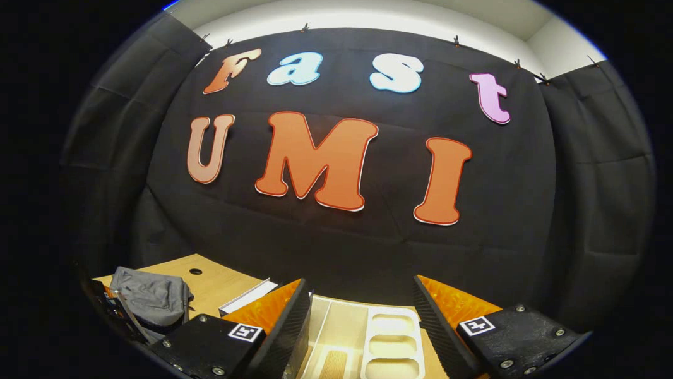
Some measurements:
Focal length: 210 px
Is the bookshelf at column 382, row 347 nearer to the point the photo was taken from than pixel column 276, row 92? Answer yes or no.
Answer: yes
